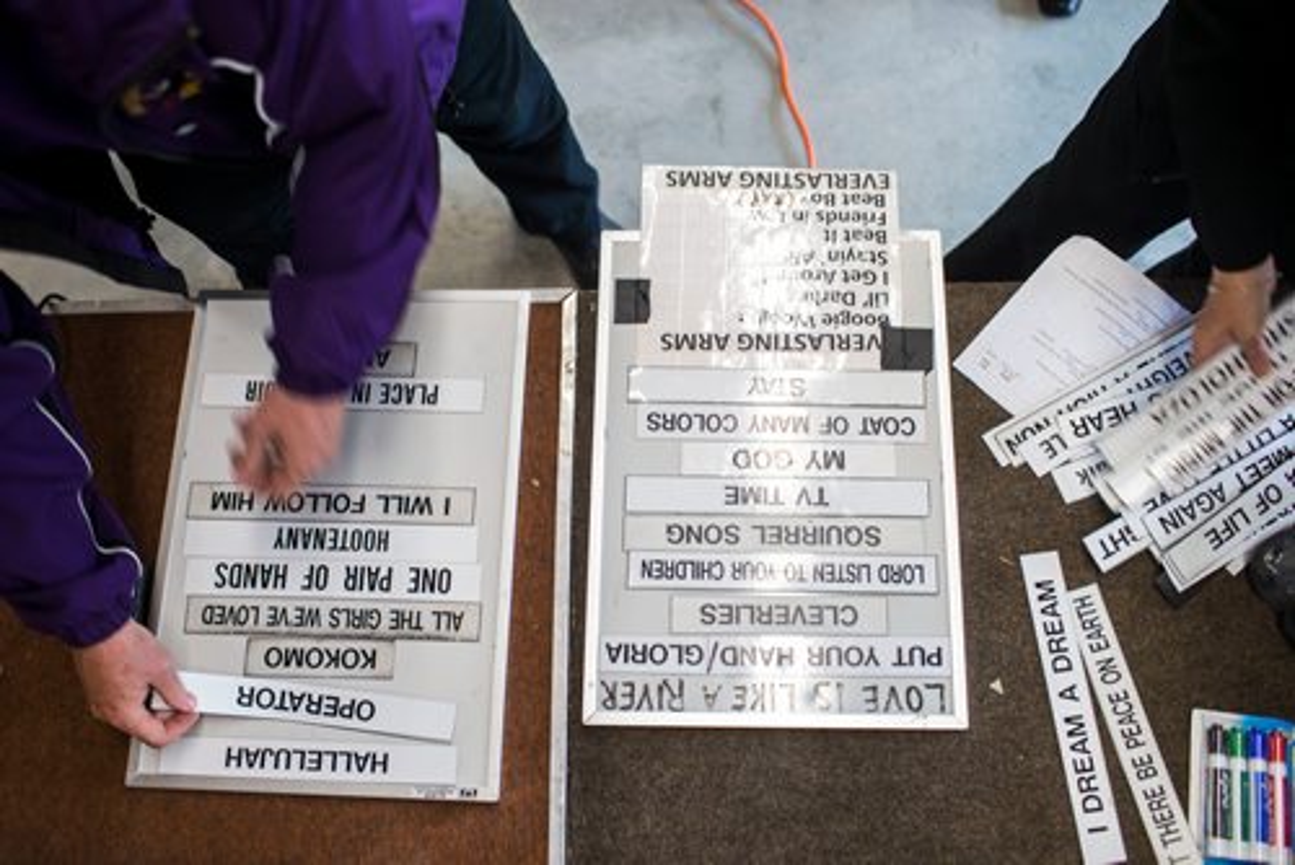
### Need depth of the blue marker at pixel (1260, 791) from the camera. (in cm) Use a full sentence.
Seen from the camera, the blue marker at pixel (1260, 791) lies at a depth of 131 centimetres.

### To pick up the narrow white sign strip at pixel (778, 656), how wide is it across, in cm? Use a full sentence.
To fit around the narrow white sign strip at pixel (778, 656), the fingers should spread 4 centimetres.

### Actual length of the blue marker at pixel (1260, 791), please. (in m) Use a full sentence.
The estimated length of the blue marker at pixel (1260, 791) is 0.12 metres.

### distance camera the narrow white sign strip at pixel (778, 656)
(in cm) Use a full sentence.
The estimated depth of the narrow white sign strip at pixel (778, 656) from the camera is 134 centimetres.

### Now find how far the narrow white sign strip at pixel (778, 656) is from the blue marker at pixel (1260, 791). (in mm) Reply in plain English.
Straight-line distance, the blue marker at pixel (1260, 791) to the narrow white sign strip at pixel (778, 656): 446 millimetres.

